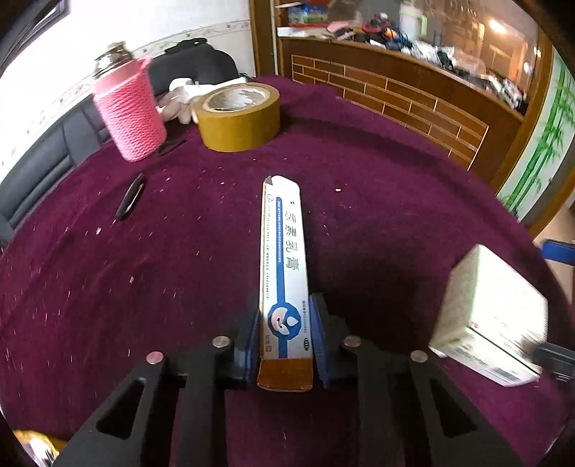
Prompt: What's the straight distance from the dark red table at [377, 216] over to the long thin box at [284, 266] (m)? Just the number.
Response: 0.104

Prompt: What's the straight distance from the surface at [290, 268] over to the surface at [98, 269] (m)? Just the number.
Response: 0.191

Prompt: What's the straight distance from the surface at [138, 171] over to the surface at [204, 139] (m)? Just the number.
Response: 0.101

Prompt: What's the straight distance from the surface at [377, 269] over to the surface at [284, 59] (m)? Just the number.
Response: 1.263

Prompt: What's the camera's distance to the dark red table at [377, 216] (m)? Just the number.
Response: 0.181

Prompt: Which is farther from the spot the photo was taken from, the long thin box at [284, 266] or the surface at [377, 269]?
Response: surface at [377, 269]

Prompt: I'd like to know how much farther the surface at [138, 171] is than the surface at [452, 357] from where the camera is. I need it in m. Just the number.
Response: 0.130

